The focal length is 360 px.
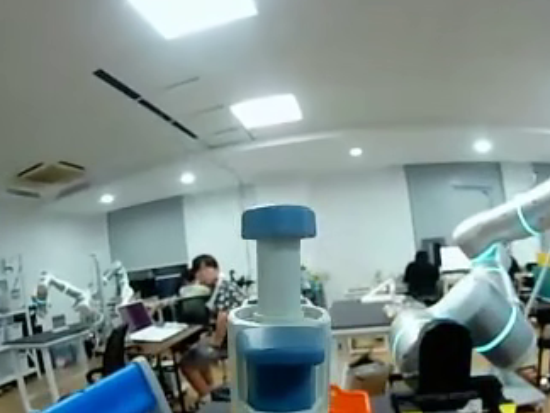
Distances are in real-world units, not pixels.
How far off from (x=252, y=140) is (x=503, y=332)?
394.9 cm

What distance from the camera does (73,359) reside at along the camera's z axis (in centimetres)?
442.8

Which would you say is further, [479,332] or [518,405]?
[518,405]

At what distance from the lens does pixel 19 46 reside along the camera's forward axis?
1.645m

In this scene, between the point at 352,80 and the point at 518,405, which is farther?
the point at 352,80

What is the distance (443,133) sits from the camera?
4062mm

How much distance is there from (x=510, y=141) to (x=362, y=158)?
7.123 feet

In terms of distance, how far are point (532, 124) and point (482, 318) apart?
4.540 metres

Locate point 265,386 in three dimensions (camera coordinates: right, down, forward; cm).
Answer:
(-0.2, 3.8, 6.9)

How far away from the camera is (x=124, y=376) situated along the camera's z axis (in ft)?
1.356

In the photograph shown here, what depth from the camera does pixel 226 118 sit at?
3.554 meters

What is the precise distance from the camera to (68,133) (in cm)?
299.4

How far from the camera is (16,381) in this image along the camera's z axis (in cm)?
348.4

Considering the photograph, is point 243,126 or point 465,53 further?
point 243,126

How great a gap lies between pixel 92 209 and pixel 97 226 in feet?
2.107

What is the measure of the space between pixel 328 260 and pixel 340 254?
0.208 metres

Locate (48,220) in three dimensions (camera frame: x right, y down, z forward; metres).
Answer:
(-3.589, 0.007, 4.967)

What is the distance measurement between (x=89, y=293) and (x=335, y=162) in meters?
3.764

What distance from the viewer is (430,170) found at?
5.371 metres

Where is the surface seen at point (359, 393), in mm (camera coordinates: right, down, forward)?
(198, 424, 736)

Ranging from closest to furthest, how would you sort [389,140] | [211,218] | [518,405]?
[518,405] → [389,140] → [211,218]

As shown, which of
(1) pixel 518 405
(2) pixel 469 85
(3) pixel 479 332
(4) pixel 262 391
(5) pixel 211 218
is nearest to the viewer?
(4) pixel 262 391

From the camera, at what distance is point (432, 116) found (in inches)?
149.60
